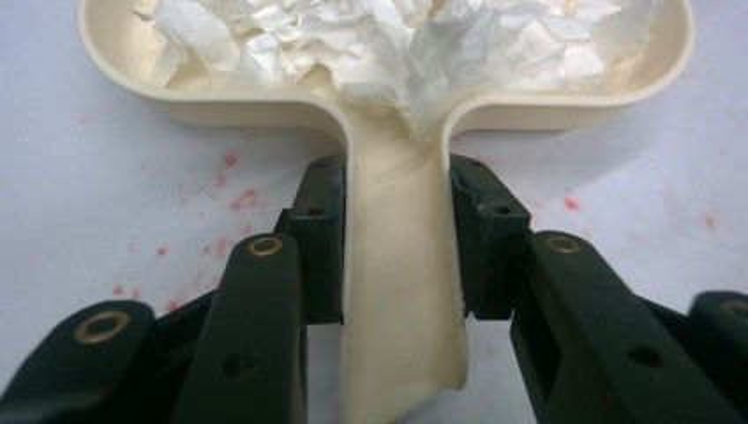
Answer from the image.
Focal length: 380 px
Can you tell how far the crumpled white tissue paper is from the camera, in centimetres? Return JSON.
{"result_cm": 10.4}
